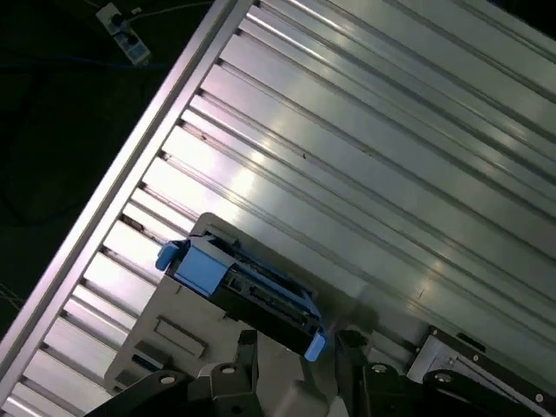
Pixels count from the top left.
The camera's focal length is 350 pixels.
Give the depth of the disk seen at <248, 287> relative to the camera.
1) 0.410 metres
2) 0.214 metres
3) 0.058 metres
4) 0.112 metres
2)
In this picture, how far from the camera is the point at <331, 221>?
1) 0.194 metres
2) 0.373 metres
2)
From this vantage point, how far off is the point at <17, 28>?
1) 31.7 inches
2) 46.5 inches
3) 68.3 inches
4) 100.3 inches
2)
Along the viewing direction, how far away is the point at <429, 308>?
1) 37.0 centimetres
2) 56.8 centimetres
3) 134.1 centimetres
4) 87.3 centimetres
1)
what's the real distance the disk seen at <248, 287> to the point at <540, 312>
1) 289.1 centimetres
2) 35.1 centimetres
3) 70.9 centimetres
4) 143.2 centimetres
2)
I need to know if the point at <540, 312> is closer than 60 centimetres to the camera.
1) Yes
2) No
1)
